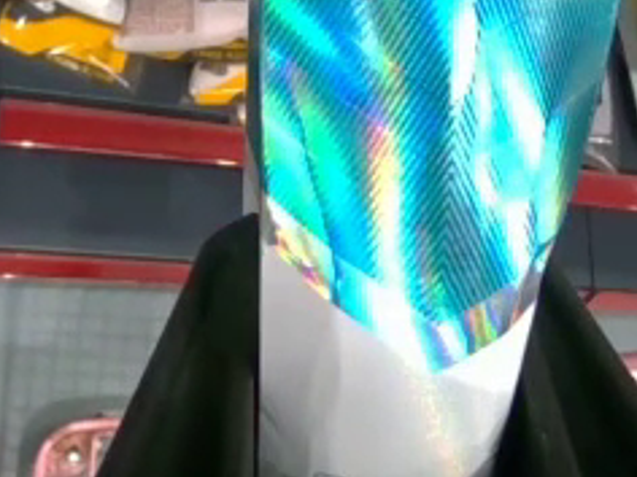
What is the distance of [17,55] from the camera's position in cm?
66.2

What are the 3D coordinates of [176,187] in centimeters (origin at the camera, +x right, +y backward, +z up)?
(-17.8, -108.4, 6.0)

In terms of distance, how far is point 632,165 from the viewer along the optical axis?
2.788 feet

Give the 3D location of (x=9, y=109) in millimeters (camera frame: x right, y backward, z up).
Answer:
(-233, -656, 96)

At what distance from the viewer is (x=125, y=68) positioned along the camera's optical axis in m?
0.685

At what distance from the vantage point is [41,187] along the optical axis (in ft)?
3.388

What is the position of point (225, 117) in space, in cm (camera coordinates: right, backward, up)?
(-7.8, -71.4, 9.6)

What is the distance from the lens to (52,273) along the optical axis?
1054 mm

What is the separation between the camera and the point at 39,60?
66.8 centimetres

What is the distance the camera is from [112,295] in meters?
1.133

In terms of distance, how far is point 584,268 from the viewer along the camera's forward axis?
1.275m

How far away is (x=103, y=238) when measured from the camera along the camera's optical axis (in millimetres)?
1051
